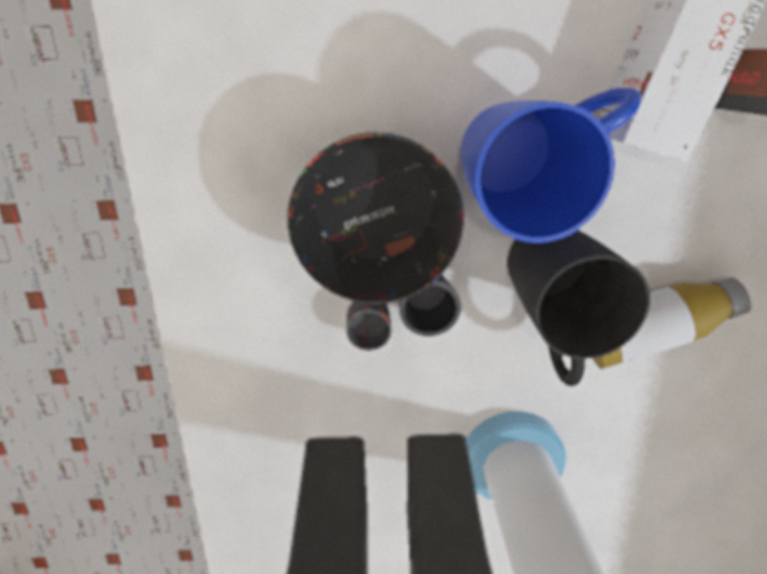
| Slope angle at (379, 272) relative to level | 73 deg |
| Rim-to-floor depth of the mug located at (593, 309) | 8.4 cm |
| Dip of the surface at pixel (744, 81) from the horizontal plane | 90 deg |
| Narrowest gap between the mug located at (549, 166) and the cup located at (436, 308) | 6.3 cm |
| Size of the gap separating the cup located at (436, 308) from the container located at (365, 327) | 1.0 cm |
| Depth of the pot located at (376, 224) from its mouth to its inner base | 5.1 cm |
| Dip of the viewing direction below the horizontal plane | 66 deg |
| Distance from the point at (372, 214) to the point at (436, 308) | 9.3 cm |
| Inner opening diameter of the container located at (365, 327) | 3.2 cm |
